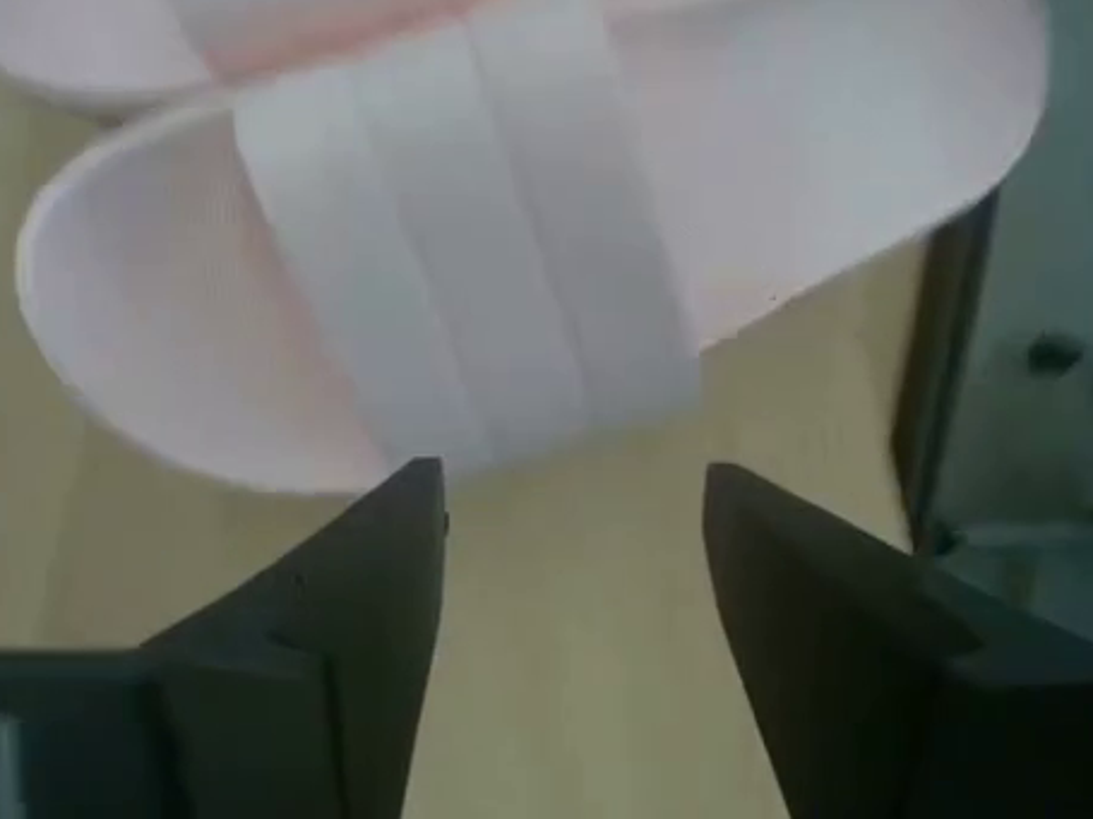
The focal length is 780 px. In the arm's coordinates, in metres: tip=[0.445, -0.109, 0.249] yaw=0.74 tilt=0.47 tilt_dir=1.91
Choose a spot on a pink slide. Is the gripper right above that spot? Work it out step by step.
Pink slide: at (407, 255)
Where the gripper would land: (421, 465)
Gap right in the image ≈ -0.022 m
Gap up in the image ≈ 0.047 m
Image right, in the arm's axes = (cos(yaw), sin(yaw)) = (cos(0.74), sin(0.74)) = (0.738, 0.674)
Image up, in the arm's axes = (-sin(yaw), cos(yaw)) = (-0.674, 0.738)
Move = gap right · image right + gap up · image up = -0.022 · (0.738, 0.674) + 0.047 · (-0.674, 0.738) = (-0.048, 0.020) m
Target = tip + move = (0.445, -0.109) + (-0.048, 0.020) = (0.397, -0.089) m
Distance to move = √((-0.048)² + 0.020²) = 0.052 m
Lined up (within 0.02 m)? 0.052 ≥ 0.02, so no
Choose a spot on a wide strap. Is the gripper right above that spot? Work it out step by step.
Wide strap: at (498, 313)
Where the gripper would land: (421, 465)
Gap right in the image ≈ -0.003 m
Gap up in the image ≈ 0.037 m
Image right, in the arm's axes = (cos(yaw), sin(yaw)) = (cos(0.74), sin(0.74)) = (0.738, 0.674)
Image up, in the arm's axes = (-sin(yaw), cos(yaw)) = (-0.674, 0.738)
Move = gap right · image right + gap up · image up = -0.003 · (0.738, 0.674) + 0.037 · (-0.674, 0.738) = (-0.027, 0.025) m
Target = tip + move = (0.445, -0.109) + (-0.027, 0.025) = (0.418, -0.084) m
Distance to move = √((-0.027)² + 0.025²) = 0.037 m
Lined up (within 0.02 m)? 0.037 ≥ 0.02, so no
